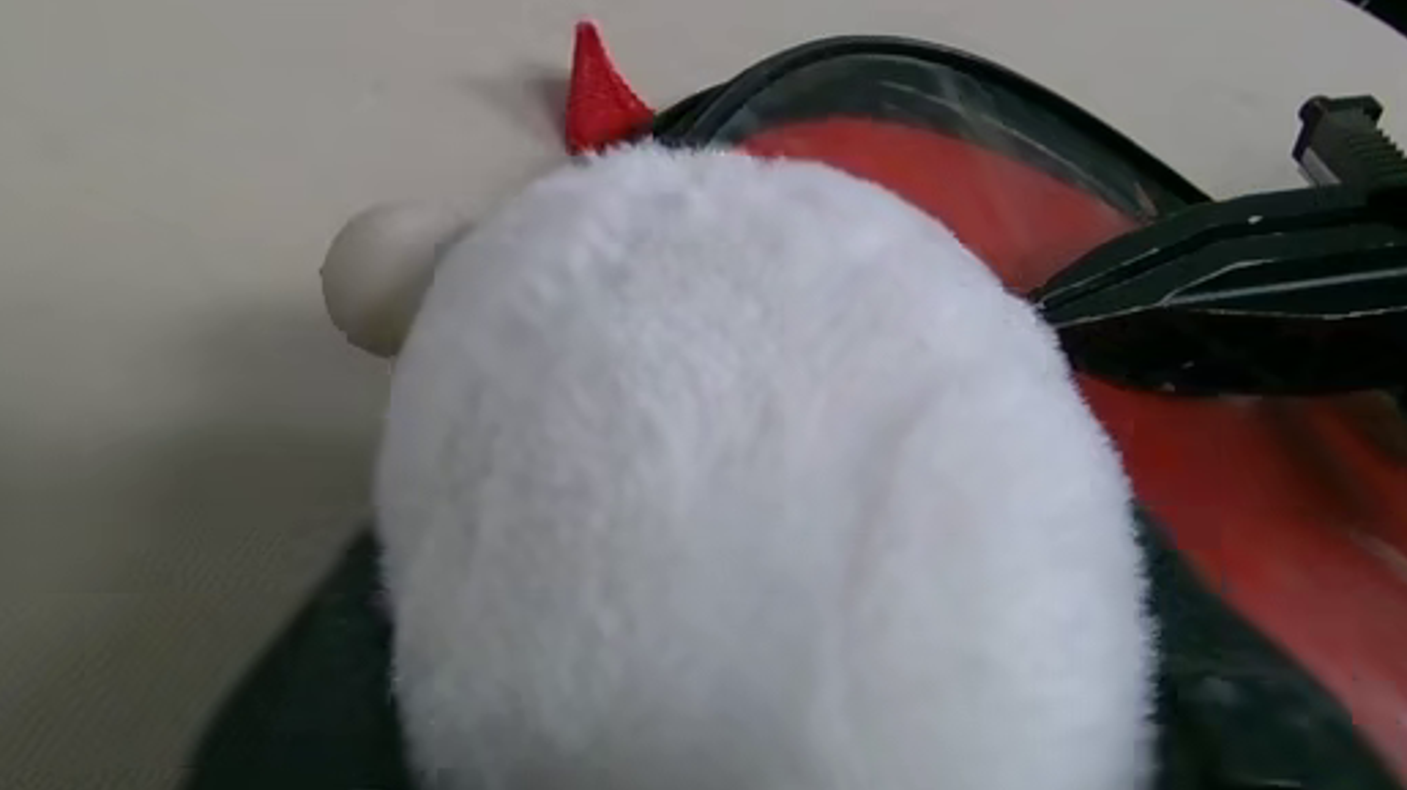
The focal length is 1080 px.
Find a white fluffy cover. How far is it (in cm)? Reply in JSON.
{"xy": [758, 594], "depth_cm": 5.7}
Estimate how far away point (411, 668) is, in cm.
6.2
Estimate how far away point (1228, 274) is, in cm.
15.5
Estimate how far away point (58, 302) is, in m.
0.126
